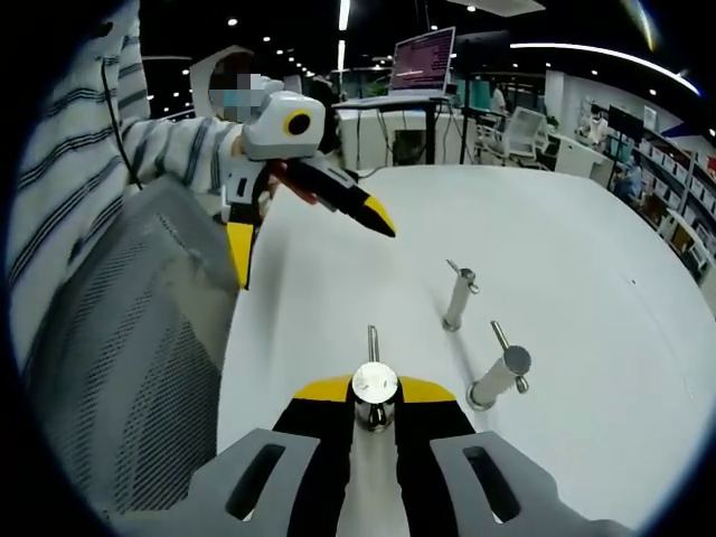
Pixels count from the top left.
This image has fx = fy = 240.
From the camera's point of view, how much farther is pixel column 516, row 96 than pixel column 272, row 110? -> 319.7 centimetres
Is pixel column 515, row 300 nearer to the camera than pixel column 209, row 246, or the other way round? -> pixel column 515, row 300
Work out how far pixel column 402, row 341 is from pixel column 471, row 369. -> 6.4 centimetres
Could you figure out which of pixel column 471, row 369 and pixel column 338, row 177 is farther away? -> pixel column 338, row 177
